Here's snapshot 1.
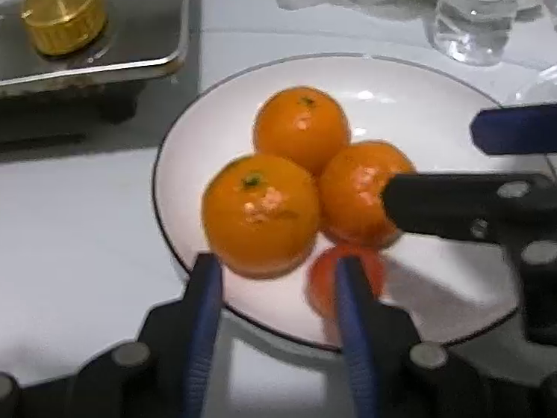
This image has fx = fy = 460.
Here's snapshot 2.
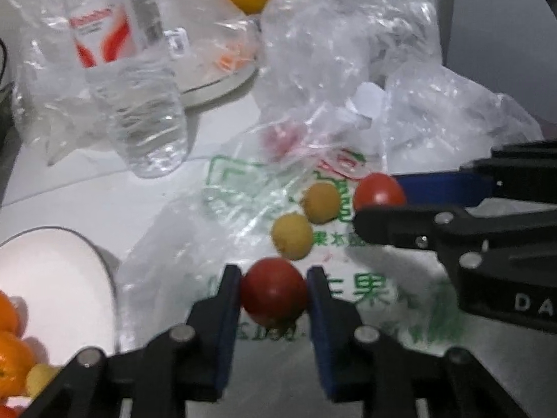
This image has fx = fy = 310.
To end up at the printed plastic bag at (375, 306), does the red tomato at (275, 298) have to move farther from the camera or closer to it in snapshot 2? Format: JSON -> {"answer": "farther"}
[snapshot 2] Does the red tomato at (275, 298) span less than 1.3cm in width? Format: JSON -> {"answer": false}
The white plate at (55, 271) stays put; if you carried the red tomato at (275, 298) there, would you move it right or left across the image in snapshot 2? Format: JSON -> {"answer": "left"}
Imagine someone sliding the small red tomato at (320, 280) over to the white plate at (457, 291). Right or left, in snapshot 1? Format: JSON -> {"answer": "right"}
